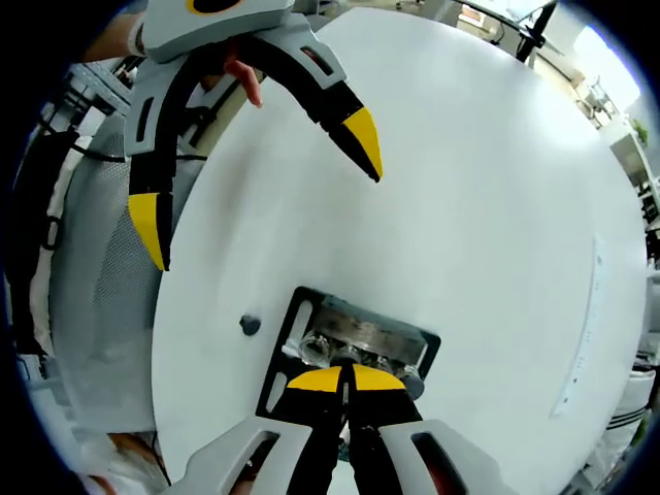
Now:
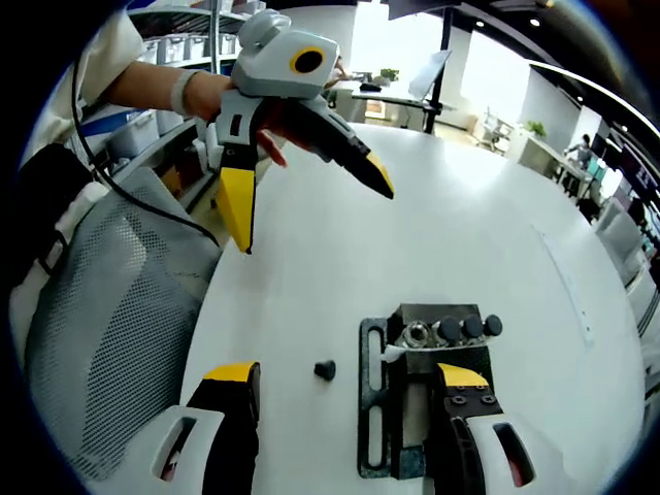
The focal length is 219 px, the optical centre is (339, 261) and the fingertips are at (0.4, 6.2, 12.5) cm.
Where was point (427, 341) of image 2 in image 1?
[325, 361]
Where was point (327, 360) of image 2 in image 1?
[252, 317]
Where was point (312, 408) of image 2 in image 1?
[229, 355]
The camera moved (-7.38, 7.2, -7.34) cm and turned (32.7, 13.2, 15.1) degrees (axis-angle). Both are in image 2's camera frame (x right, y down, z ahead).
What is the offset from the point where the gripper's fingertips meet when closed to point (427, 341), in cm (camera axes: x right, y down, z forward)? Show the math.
In image 1: (325, 361)
Lens distortion: large, but it mostly cancels out here
Without the rotation = (325, 361) rotated by (-32.7, -13.2, -15.1) degrees = (316, 621)
Parallax in y = 621 - 341 = 280 px
Pixels from centre = 621 - 261 = 360 px
Depth = (focal length * move down - pixels from centre * move ahead) / parallax = (219 * 7.2 - 360 * (-7.34)) / 280 = (1576.8 - (-2642.4)) / 280 = 4219.2 / 280 = 15.1 cm
Right of the camera ~ 6.7 cm
Down from the camera ~ 6.2 cm
From the fingertips = (right, down, depth) - fingertips = (6.7, 6.2, 15.1) - (0.4, 6.2, 12.5) = (6.3, 0.0, 2.6) cm
Between the fingers? no
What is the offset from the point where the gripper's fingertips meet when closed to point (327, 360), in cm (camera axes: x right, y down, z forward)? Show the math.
In image 1: (252, 317)
Lens distortion: small
Without the rotation = (252, 317) rotated by (-32.7, -13.2, -15.1) degrees = (173, 579)
Parallax in y = 579 - 360 = 219 px
Pixels from centre = 579 - 261 = 318 px
Depth = (focal length * move down - pixels from centre * move ahead) / parallax = (219 * 7.2 - 318 * (-7.34)) / 219 = (1576.8 - (-2334.12)) / 219 = 3910.92 / 219 = 17.9 cm
Right of the camera ~ -1.1 cm
Down from the camera ~ 8.7 cm
From the fingertips = (right, down, depth) - fingertips = (-1.1, 8.7, 17.9) - (0.4, 6.2, 12.5) = (-1.5, 2.5, 5.4) cm
Between the fingers? no
